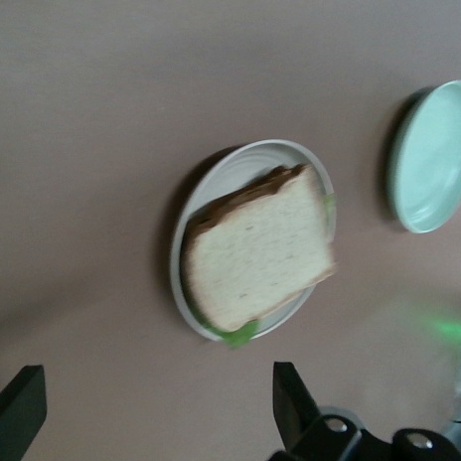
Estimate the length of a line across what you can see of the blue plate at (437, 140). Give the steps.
True size: about 19.5 cm
Edge pixels: (416, 231), (453, 82)
Size in pixels = sqrt((453 - 416)^2 + (231 - 82)^2) = 154 px
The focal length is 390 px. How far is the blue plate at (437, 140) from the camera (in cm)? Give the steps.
Depth = focal length * true size / size in pixels = 390 * 19.5 / 154 = 49.4 cm
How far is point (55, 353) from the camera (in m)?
0.31
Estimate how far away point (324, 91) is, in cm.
39.6
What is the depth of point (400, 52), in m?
0.45
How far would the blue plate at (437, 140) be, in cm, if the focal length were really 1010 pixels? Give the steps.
Depth = focal length * true size / size in pixels = 1010 * 19.5 / 154 = 127.9 cm
